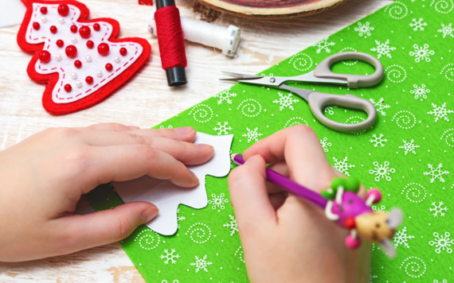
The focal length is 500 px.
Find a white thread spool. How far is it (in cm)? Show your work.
Location: (206, 34)
Opposite edges: (149, 21), (239, 41)
Apparent span = sqrt((239 - 149)^2 + (41 - 21)^2) = 92 px
Real span: about 7.2 cm
Distance = focal length * real span / apparent span = 500 * 7.2 / 92 = 39.1 cm
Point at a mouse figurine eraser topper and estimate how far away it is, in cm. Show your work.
Location: (361, 215)
Opposite edges: (328, 188), (395, 250)
Apparent span = sqrt((395 - 328)^2 + (250 - 188)^2) = 91 px
Real span: about 4.2 cm
Distance = focal length * real span / apparent span = 500 * 4.2 / 91 = 23.1 cm
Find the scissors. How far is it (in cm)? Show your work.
Location: (326, 98)
Opposite edges: (220, 79), (379, 82)
Apparent span = sqrt((379 - 220)^2 + (82 - 79)^2) = 159 px
Real span: about 11.7 cm
Distance = focal length * real span / apparent span = 500 * 11.7 / 159 = 36.8 cm
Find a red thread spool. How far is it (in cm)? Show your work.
Location: (171, 44)
Opposite edges: (166, 6), (178, 85)
Apparent span = sqrt((178 - 166)^2 + (85 - 6)^2) = 80 px
Real span: about 6.1 cm
Distance = focal length * real span / apparent span = 500 * 6.1 / 80 = 38.1 cm
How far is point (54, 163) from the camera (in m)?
0.304
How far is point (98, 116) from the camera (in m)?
0.373
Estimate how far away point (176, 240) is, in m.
0.329
